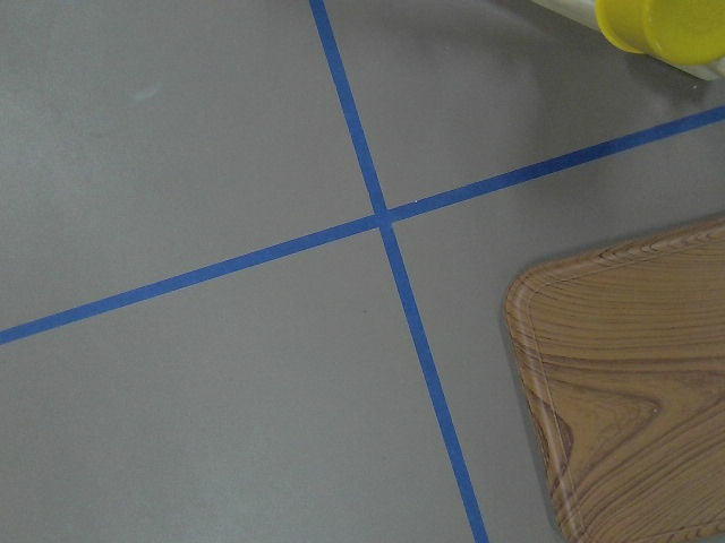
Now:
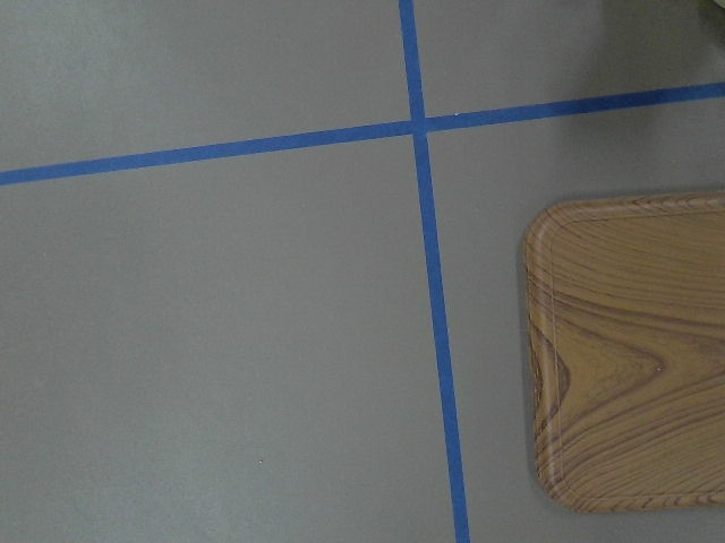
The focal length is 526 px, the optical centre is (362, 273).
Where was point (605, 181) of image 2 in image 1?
[569, 238]
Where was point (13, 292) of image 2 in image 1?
[27, 444]
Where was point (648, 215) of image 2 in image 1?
[616, 266]
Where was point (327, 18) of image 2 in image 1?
[277, 133]
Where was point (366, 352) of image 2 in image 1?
[374, 441]
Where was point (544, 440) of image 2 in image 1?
[560, 497]
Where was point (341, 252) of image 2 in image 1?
[332, 351]
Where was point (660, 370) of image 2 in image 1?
[657, 411]
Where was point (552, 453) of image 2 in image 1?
[570, 508]
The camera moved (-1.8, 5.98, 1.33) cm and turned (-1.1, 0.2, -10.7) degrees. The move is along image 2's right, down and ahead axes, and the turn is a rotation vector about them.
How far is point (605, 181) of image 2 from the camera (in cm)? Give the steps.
In image 1: (569, 238)
Lens distortion: small
With the camera's turn undone = (569, 238) rotated by (1.1, -0.2, 10.7) degrees = (571, 267)
Shift in y = 267 - 181 = 86 px
Pixels from centre = 267 - 273 = -6 px
Depth = (focal length * move down - pixels from centre * move ahead) / shift = (526 * 5.98 - (-6) * 1.33) / 86 = (3145.48 - (-7.98)) / 86 = 3153.46 / 86 = 36.7 cm
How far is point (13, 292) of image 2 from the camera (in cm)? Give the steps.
In image 1: (27, 444)
Lens distortion: small
With the camera's turn undone = (27, 444) rotated by (1.1, -0.2, 10.7) degrees = (1, 368)
Shift in y = 368 - 292 = 76 px
Pixels from centre = 368 - 273 = 95 px
Depth = (focal length * move down - pixels from centre * move ahead) / shift = (526 * 5.98 - 95 * 1.33) / 76 = (3145.48 - 126.35) / 76 = 3019.13 / 76 = 39.7 cm
